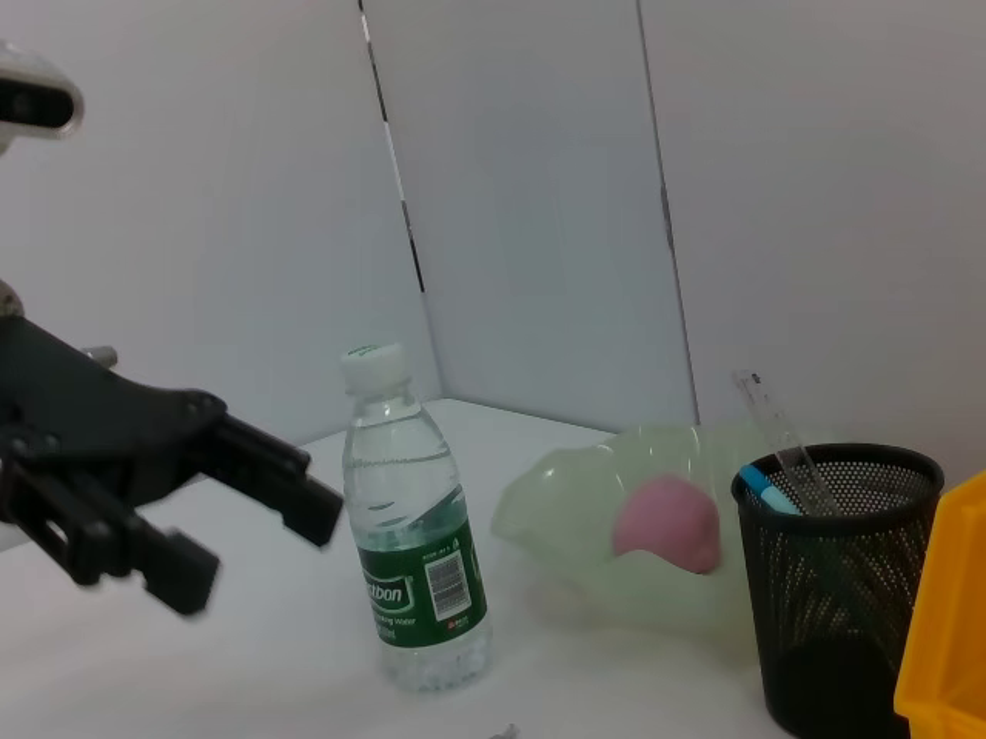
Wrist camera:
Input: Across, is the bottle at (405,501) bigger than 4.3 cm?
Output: yes
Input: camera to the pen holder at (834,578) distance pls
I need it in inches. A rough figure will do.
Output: 15 in
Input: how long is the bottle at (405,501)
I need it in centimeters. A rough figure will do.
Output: 18 cm
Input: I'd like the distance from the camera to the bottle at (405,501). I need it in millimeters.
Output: 455 mm
